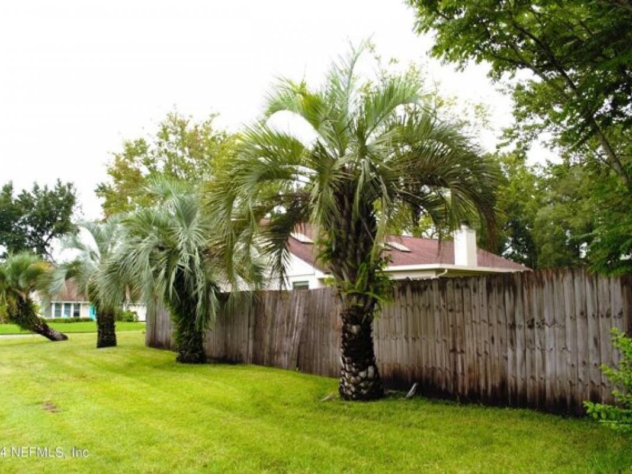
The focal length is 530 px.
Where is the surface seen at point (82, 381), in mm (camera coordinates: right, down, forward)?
(-4344, 2678, 9837)

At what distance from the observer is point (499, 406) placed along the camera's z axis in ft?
22.5

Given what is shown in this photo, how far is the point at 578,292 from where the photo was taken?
238 inches

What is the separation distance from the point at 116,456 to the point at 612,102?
6.18m

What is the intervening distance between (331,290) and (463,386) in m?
3.19

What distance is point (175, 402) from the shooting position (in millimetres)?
7687

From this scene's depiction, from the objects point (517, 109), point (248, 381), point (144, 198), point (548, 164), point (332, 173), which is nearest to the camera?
point (332, 173)

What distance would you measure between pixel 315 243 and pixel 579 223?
1769 centimetres

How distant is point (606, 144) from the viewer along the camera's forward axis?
603 cm

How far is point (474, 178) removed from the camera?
7.17 meters

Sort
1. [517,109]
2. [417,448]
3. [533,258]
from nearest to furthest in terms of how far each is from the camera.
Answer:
1. [417,448]
2. [517,109]
3. [533,258]

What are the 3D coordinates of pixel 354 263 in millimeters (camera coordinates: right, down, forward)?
(558, 381, 7619)

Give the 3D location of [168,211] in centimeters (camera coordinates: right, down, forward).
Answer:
(-340, -60, 1221)

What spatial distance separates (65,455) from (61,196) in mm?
63848

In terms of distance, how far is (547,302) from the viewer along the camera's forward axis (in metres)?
6.35

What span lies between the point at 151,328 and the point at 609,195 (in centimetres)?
1442

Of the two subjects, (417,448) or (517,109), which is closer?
(417,448)

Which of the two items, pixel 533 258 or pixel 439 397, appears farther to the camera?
pixel 533 258

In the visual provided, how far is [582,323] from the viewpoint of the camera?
598 centimetres

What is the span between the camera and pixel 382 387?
7.80m

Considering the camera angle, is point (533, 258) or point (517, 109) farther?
point (533, 258)

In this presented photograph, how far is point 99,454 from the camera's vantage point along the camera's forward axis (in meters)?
5.15

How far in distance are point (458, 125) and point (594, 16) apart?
199 cm
